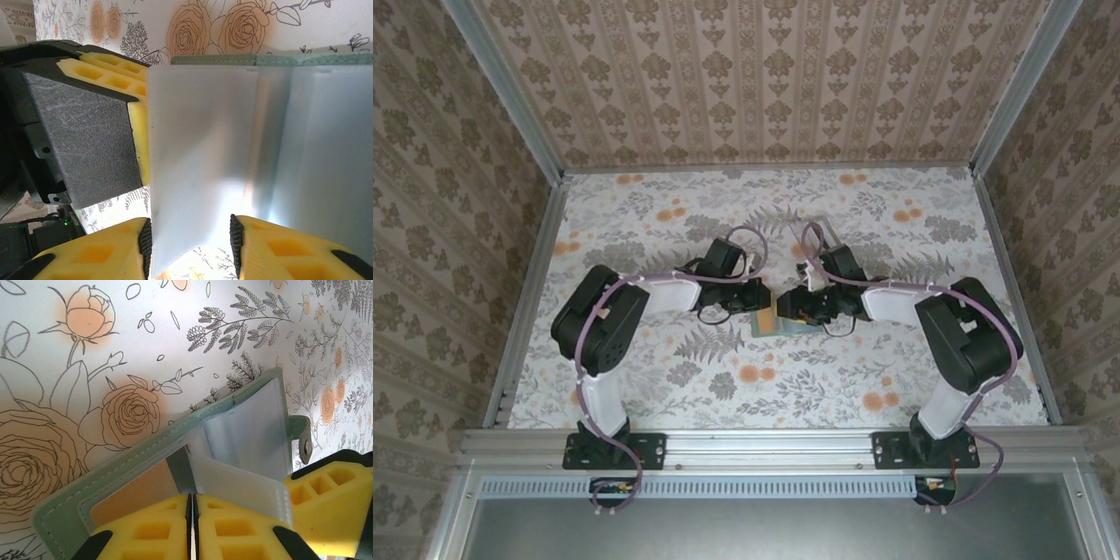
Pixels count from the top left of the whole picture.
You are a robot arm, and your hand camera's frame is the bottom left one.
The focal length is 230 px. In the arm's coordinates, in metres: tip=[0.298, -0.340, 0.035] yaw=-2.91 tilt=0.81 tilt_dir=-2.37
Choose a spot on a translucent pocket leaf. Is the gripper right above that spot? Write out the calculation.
Translucent pocket leaf: pixel (244, 483)
Where the gripper would land: (176, 495)
Error right in the picture ≈ 0.013 m
Error up in the picture ≈ 0.009 m
Picture right, in the arm's axes = (cos(yaw), sin(yaw)) = (cos(-2.91), sin(-2.91)) = (-0.973, -0.230)
Picture up, in the arm's axes = (-sin(yaw), cos(yaw)) = (0.230, -0.973)
Move = error right × picture right + error up × picture up = 0.013 × (-0.973, -0.230) + 0.009 × (0.230, -0.973) = (-0.011, -0.012) m
Target = tip + move = (0.298, -0.340) + (-0.011, -0.012) = (0.287, -0.352) m
Distance to move = √((-0.011)² + (-0.012)²) = 0.016 m
Lined up (within 0.02 m)? 0.016 < 0.02, so yes
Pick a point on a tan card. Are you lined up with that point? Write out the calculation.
Tan card: pixel (137, 493)
Where the gripper would land: (176, 495)
Error right in the picture ≈ -0.018 m
Error up in the picture ≈ 0.005 m
Picture right, in the arm's axes = (cos(yaw), sin(yaw)) = (cos(-2.91), sin(-2.91)) = (-0.973, -0.230)
Picture up, in the arm's axes = (-sin(yaw), cos(yaw)) = (0.230, -0.973)
Move = error right × picture right + error up × picture up = -0.018 × (-0.973, -0.230) + 0.005 × (0.230, -0.973) = (0.019, -0.001) m
Target = tip + move = (0.298, -0.340) + (0.019, -0.001) = (0.317, -0.341) m
Distance to move = √(0.019² + (-0.001)²) = 0.019 m
Lined up (within 0.02 m)? 0.019 < 0.02, so yes
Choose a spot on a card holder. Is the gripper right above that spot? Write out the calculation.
Card holder: pixel (116, 476)
Where the gripper would land: (176, 495)
Error right in the picture ≈ -0.026 m
Error up in the picture ≈ 0.014 m
Picture right, in the arm's axes = (cos(yaw), sin(yaw)) = (cos(-2.91), sin(-2.91)) = (-0.973, -0.230)
Picture up, in the arm's axes = (-sin(yaw), cos(yaw)) = (0.230, -0.973)
Move = error right × picture right + error up × picture up = -0.026 × (-0.973, -0.230) + 0.014 × (0.230, -0.973) = (0.029, -0.008) m
Target = tip + move = (0.298, -0.340) + (0.029, -0.008) = (0.327, -0.348) m
Distance to move = √(0.029² + (-0.008)²) = 0.030 m
Lined up (within 0.02 m)? 0.030 ≥ 0.02, so no
